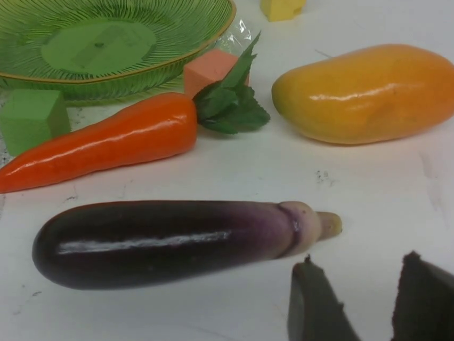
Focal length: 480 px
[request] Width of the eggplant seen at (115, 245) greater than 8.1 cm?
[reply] nope
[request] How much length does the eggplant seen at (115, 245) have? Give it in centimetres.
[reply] roughly 16.8 cm
